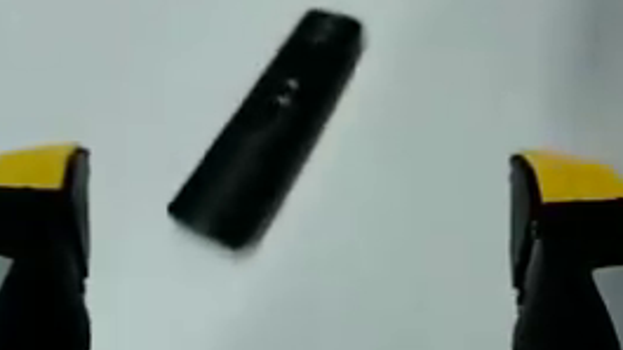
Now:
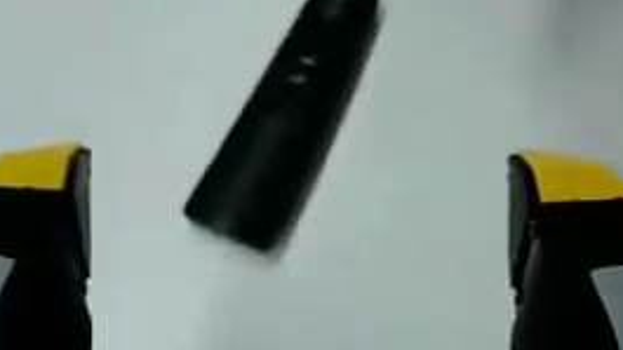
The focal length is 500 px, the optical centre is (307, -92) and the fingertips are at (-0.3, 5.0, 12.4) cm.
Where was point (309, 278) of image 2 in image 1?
[289, 279]
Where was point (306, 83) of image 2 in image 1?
[290, 103]
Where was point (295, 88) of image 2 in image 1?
[278, 107]
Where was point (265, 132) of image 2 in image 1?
[247, 145]
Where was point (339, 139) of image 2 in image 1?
[315, 154]
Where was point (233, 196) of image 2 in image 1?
[215, 199]
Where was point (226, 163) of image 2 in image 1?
[210, 170]
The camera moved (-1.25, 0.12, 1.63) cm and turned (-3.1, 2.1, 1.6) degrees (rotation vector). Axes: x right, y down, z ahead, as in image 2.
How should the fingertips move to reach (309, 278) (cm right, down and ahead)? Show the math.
Match in image 1: (289, 279)
Lens distortion: too large to triangulate
Estimated depth ≈ 14.7 cm
Right of the camera ≈ 0.1 cm
Down from the camera ≈ 13.6 cm
Offset = (right, down, depth) − fingertips = (0.1, 13.6, 14.7) − (-0.3, 5.0, 12.4) = (0.4, 8.6, 2.3) cm
If I closed now, would that point be between the fingertips? no
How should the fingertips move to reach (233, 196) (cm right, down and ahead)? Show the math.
Match in image 1: (215, 199)
Lens distortion: too large to triangulate
Estimated depth ≈ 16.8 cm
Right of the camera ≈ -2.8 cm
Down from the camera ≈ 11.1 cm
Offset = (right, down, depth) − fingertips = (-2.8, 11.1, 16.8) − (-0.3, 5.0, 12.4) = (-2.5, 6.1, 4.4) cm
If I closed now, would that point be between the fingertips? no
